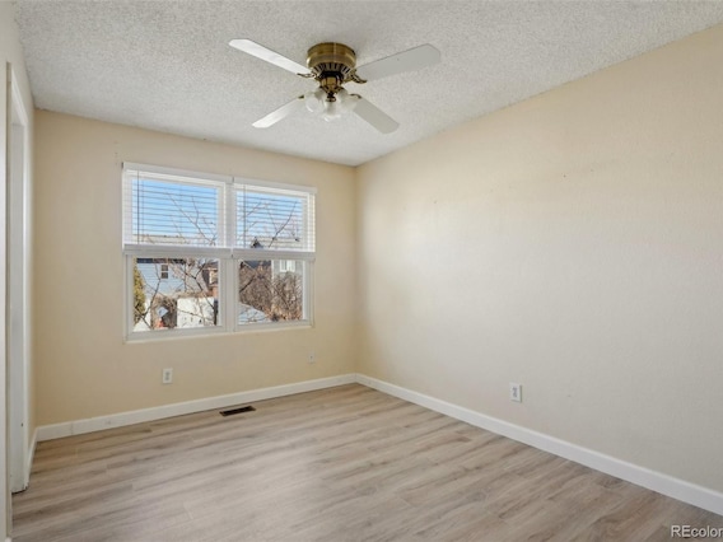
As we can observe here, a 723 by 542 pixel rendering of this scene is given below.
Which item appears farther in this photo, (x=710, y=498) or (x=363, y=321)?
(x=363, y=321)

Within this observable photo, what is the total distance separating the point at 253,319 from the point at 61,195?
1938 mm

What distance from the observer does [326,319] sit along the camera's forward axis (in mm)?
4562

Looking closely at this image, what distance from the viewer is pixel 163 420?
346 cm

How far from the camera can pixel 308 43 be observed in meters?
2.27

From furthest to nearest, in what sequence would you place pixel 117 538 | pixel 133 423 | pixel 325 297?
pixel 325 297
pixel 133 423
pixel 117 538

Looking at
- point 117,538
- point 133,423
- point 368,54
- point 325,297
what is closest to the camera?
point 117,538

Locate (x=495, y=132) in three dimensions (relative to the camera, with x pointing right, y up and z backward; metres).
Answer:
(1.06, 1.10, -3.31)

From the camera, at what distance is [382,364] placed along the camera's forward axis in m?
4.43

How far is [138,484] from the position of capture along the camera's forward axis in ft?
7.87

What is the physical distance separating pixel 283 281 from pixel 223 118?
1738mm

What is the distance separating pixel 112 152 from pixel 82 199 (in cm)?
47

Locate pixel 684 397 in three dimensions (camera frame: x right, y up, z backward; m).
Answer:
(1.77, -0.70, -2.32)

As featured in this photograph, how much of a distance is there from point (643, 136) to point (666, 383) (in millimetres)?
1435

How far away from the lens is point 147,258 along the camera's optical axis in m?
3.54

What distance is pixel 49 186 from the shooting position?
10.1 feet

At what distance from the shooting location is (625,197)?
2.57 meters

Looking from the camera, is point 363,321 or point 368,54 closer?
point 368,54

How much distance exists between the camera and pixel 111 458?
273 cm

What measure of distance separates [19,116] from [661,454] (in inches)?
159

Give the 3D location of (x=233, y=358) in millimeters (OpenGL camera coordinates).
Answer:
(-1236, -842, -3912)

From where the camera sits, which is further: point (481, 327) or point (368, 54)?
point (481, 327)

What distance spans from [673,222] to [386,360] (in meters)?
2.79
